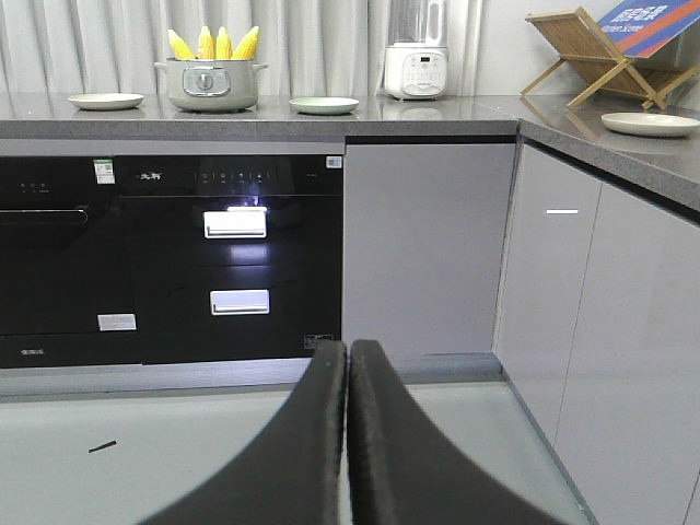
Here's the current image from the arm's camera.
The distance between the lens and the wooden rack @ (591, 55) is 6ft.
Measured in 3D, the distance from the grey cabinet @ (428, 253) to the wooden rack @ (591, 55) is 3ft.
